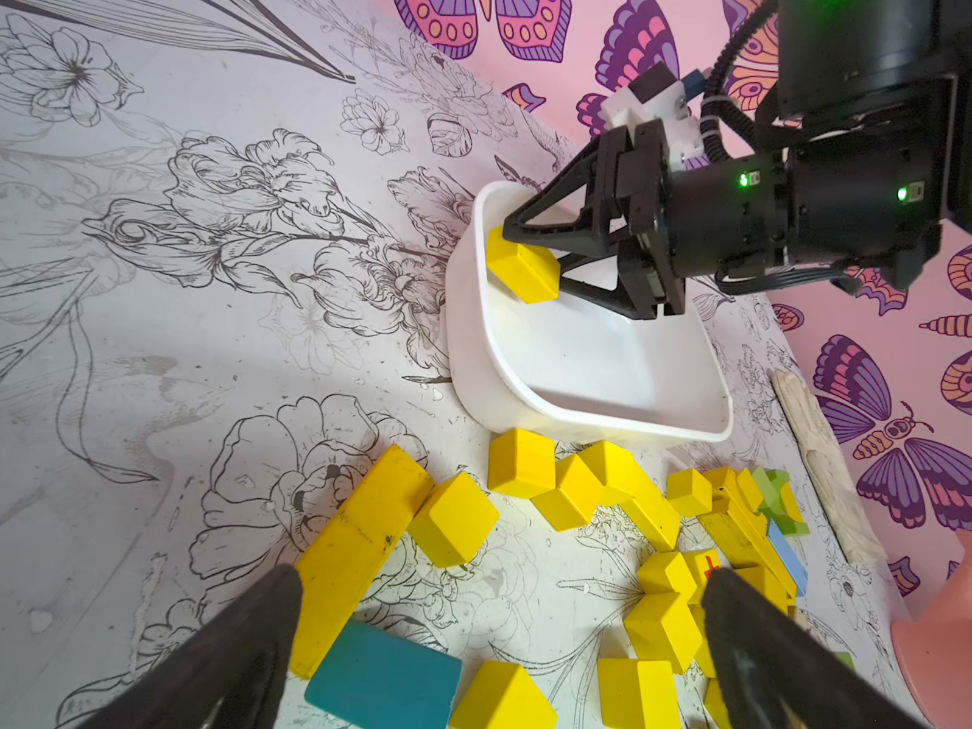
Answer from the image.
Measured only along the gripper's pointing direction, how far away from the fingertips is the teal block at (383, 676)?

2.8 cm from the fingertips.

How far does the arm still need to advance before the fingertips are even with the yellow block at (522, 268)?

Still 23.1 cm.

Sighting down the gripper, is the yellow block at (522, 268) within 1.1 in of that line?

Yes

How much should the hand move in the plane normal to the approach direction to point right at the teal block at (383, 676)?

The in-plane displacement from the gripper axis to the teal block at (383, 676) amounts to 4.7 cm left and 8.9 cm down.

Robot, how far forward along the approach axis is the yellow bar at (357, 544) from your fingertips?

The yellow bar at (357, 544): 6.5 cm.

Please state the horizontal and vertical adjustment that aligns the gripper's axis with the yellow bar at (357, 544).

The sideways and vertical offset from the gripper's axis to the yellow bar at (357, 544) is 6.5 cm left and 6.2 cm down.

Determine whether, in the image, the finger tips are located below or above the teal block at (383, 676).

In the image, the finger tips are above the teal block at (383, 676).

